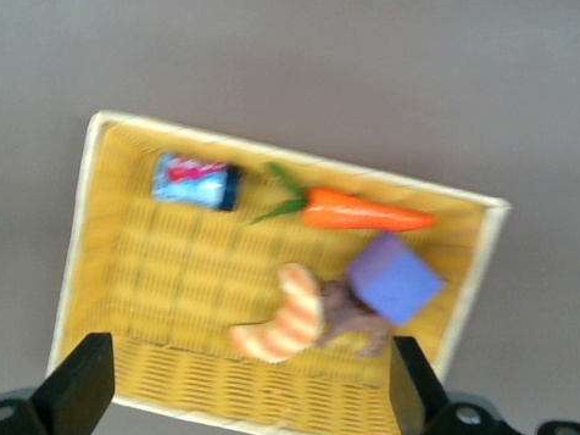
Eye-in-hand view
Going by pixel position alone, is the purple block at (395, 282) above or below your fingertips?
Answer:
above
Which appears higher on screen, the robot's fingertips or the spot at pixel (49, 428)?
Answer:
the robot's fingertips
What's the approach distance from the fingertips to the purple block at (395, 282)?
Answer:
28 cm
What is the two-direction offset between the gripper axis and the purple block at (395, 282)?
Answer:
12 cm to the right, 8 cm down
